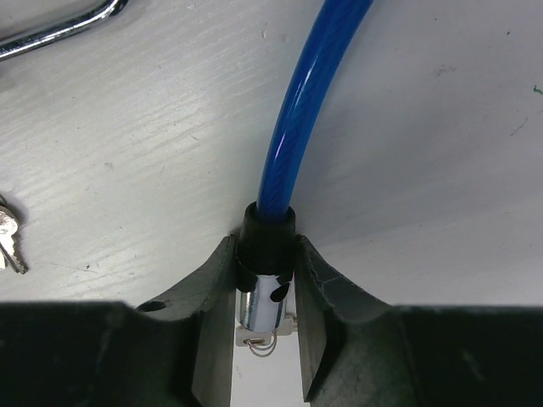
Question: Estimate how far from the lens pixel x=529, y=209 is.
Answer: 141 mm

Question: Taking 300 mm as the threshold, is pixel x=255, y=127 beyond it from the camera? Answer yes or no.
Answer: No

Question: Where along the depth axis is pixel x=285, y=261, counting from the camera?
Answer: 132 mm

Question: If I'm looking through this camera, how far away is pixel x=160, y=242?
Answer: 152 mm

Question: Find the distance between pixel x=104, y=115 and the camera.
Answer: 118 mm

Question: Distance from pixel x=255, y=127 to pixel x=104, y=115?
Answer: 54 mm

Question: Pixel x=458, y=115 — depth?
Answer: 118 mm

